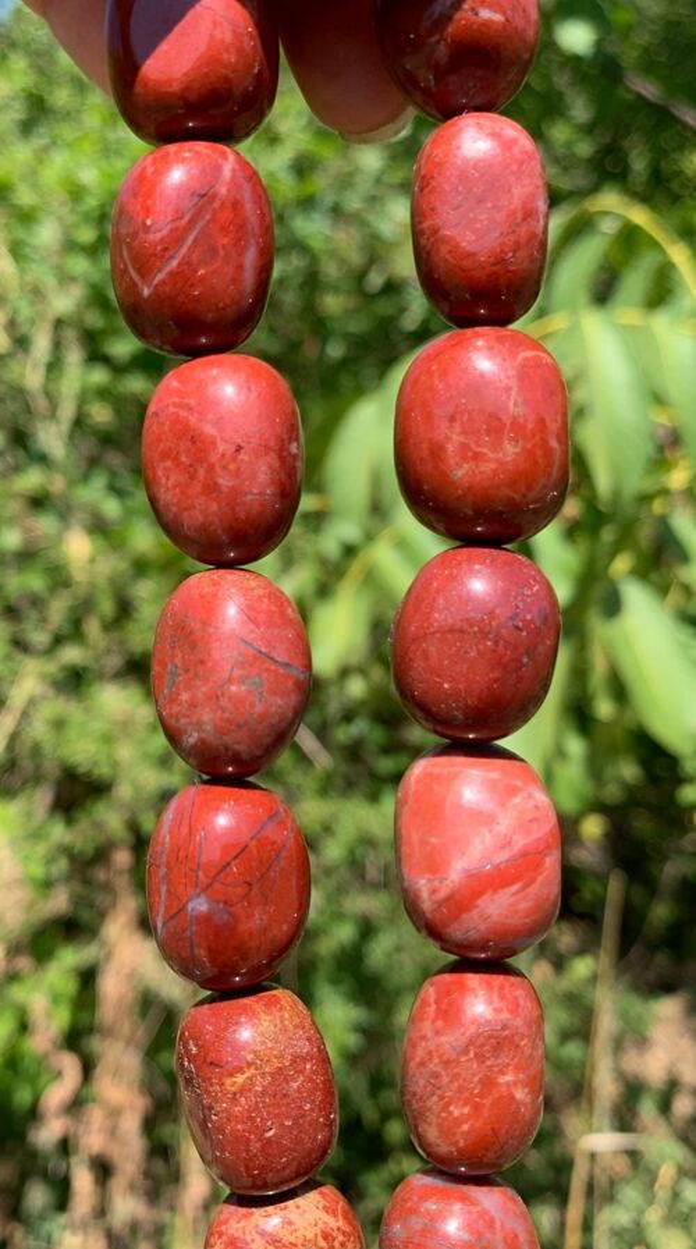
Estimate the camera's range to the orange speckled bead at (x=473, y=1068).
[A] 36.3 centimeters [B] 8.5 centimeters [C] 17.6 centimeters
[C] 17.6 centimeters
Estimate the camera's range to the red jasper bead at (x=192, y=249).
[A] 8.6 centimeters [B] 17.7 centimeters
[B] 17.7 centimeters
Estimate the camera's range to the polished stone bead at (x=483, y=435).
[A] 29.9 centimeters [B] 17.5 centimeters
[B] 17.5 centimeters
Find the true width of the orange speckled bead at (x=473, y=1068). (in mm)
13 millimeters
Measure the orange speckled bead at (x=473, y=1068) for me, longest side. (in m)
0.020 meters
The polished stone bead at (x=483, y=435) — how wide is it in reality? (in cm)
1.6 centimeters
